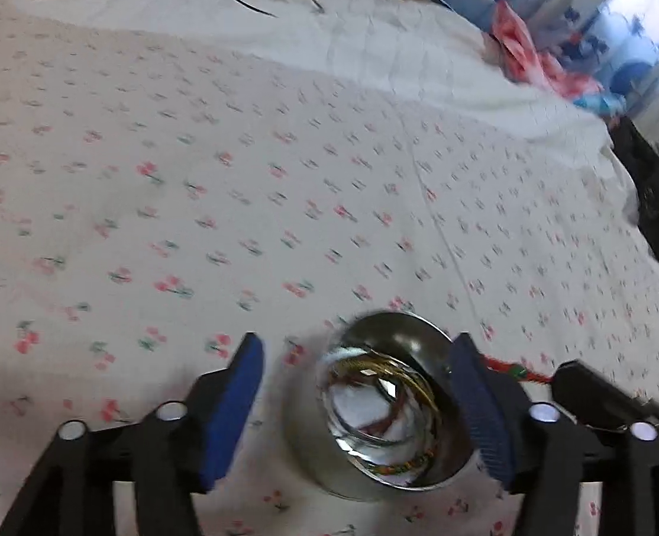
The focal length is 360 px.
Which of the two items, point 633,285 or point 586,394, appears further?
point 633,285

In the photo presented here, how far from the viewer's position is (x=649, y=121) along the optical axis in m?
1.007

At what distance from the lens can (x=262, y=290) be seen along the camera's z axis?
0.713 ft

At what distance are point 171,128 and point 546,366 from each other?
364 mm

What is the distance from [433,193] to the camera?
354mm

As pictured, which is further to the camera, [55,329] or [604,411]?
[55,329]

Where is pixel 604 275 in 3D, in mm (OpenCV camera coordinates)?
(374, 15, 397)

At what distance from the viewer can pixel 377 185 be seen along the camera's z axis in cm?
32.7

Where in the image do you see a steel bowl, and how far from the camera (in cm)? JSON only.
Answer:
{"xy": [404, 329], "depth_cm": 20.2}

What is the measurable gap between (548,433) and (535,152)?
61.8cm

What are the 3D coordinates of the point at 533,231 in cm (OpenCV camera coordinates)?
(23.9, -4.0, 38.1)

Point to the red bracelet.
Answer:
(510,371)

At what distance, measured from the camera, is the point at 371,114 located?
38.6cm

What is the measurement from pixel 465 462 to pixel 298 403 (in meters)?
0.088

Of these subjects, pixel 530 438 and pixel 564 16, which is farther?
pixel 564 16

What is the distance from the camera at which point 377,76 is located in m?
0.503

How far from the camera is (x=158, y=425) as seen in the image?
2.88 inches

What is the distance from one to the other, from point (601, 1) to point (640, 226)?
26.32 inches

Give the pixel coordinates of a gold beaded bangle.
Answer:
(404, 376)

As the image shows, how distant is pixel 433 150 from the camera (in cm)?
39.9
